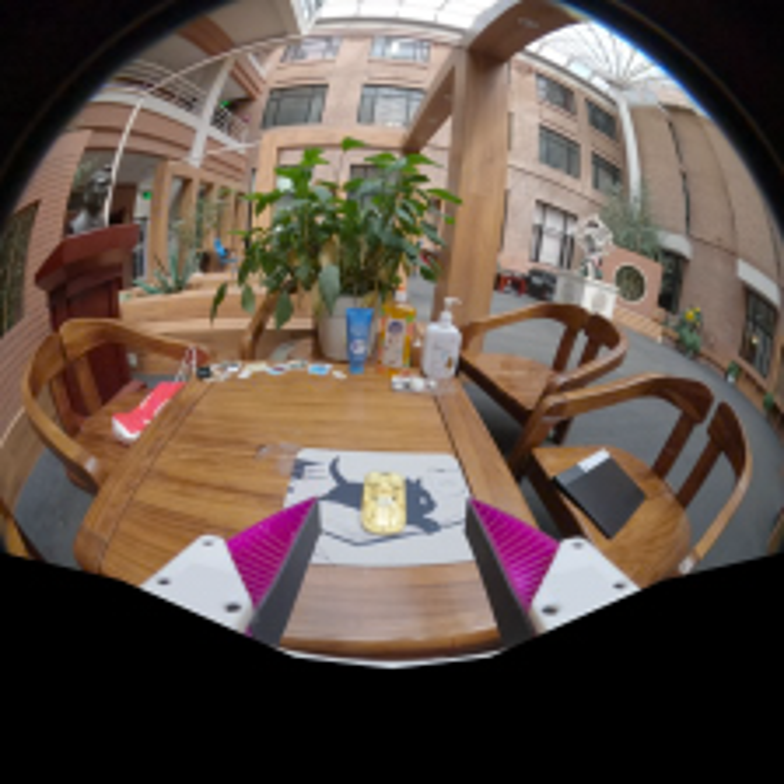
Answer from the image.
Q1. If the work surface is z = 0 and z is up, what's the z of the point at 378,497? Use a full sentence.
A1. The point at 378,497 is 1.5 cm above the work surface.

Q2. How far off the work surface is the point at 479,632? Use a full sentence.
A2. Measured up from the work surface, the point at 479,632 is at 0.0 cm.

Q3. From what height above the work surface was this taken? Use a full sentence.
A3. The camera is 31.5 cm above the work surface.

